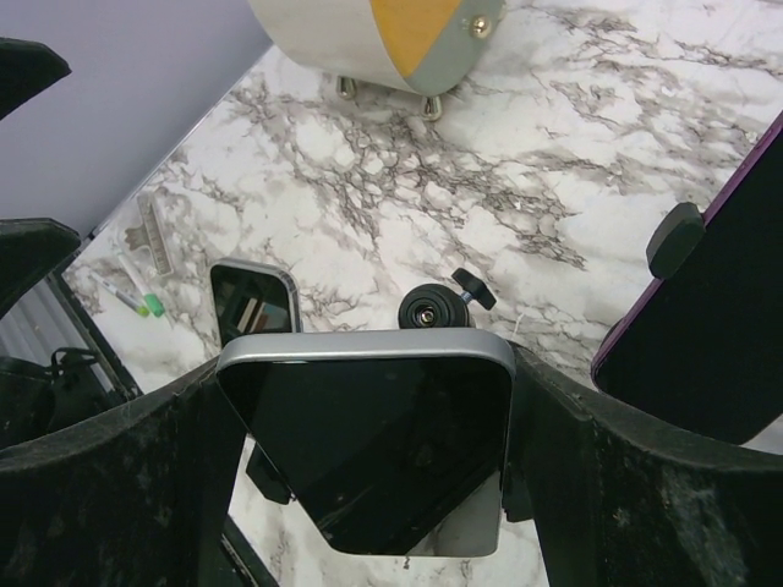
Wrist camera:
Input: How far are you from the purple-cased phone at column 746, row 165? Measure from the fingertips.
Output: The purple-cased phone at column 746, row 165 is located 5.3 inches from the end effector's fingertips.
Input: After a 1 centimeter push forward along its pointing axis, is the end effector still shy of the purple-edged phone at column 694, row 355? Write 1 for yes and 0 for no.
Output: 1
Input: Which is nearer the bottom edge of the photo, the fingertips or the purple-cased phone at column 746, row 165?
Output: The fingertips are nearer the bottom of the photo than the purple-cased phone at column 746, row 165.
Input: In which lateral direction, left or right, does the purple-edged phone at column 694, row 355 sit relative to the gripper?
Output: In the photo, the purple-edged phone at column 694, row 355 is found to the right of the gripper.
